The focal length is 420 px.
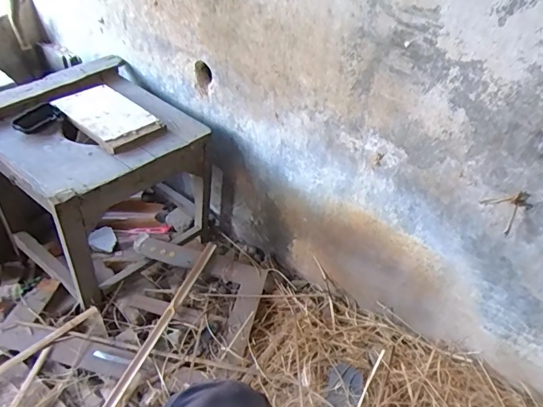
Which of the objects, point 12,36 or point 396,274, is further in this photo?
point 12,36

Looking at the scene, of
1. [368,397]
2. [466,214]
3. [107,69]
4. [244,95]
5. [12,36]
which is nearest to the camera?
[466,214]

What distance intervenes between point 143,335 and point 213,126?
0.588 meters

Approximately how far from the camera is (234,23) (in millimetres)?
975

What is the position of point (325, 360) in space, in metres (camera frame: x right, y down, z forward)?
(0.142, 0.412, 1.086)

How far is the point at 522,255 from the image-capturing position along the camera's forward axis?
80.4cm

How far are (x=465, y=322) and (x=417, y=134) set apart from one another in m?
0.492

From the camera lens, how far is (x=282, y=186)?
1124 mm

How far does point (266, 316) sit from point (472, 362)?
55.3 centimetres

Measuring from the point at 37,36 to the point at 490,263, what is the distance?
58.77 inches

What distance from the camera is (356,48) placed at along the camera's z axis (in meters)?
0.801

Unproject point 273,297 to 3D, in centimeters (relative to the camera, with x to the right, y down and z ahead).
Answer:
(0.8, 27.3, 120.5)

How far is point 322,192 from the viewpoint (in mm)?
1052

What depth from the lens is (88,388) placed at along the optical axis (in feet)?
3.306

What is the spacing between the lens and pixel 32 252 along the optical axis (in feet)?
4.161

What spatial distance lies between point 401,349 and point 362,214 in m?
0.385

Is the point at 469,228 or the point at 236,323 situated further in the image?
the point at 236,323

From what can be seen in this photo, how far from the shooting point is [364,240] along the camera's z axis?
1048mm

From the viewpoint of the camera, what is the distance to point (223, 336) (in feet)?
3.643

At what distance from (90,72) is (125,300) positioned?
2.159ft

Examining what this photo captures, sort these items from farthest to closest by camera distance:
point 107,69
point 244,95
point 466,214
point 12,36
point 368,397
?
point 12,36 > point 107,69 > point 244,95 > point 368,397 > point 466,214

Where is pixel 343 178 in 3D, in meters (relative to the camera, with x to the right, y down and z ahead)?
(0.175, -0.060, 0.993)

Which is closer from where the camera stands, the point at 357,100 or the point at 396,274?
the point at 357,100
